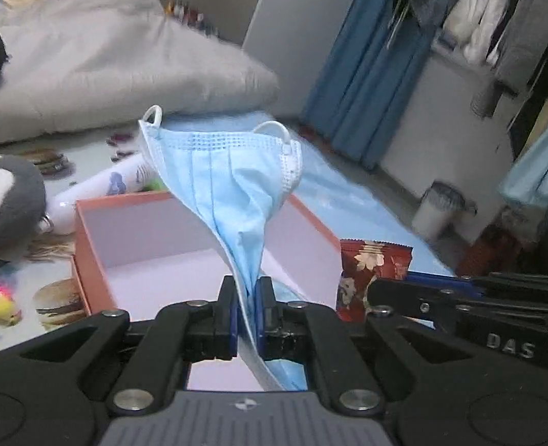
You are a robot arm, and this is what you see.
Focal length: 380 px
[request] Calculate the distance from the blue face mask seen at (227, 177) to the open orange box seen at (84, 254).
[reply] 273 millimeters
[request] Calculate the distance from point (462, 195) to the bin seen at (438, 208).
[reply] 269 millimeters
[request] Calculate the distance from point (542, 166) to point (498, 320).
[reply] 1196 millimeters
